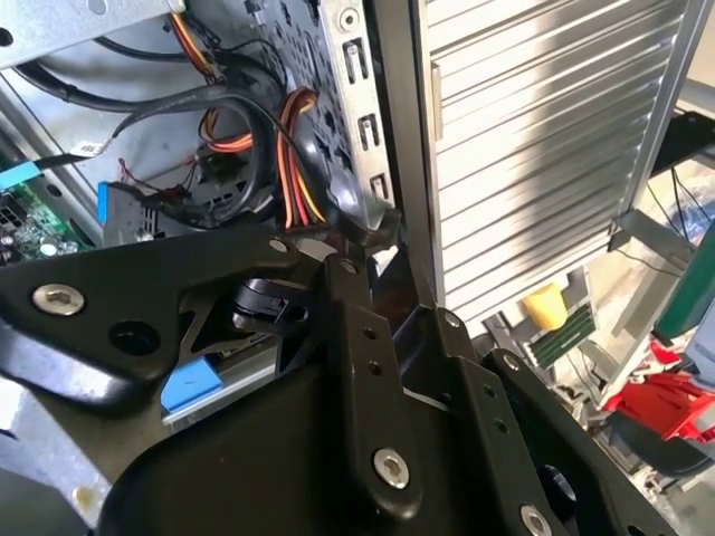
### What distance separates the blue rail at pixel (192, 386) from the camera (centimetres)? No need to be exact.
19

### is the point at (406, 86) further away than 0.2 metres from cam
No

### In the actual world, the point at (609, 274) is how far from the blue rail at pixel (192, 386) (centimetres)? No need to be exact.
219

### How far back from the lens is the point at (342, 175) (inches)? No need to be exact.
8

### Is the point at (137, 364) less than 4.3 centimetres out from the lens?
No

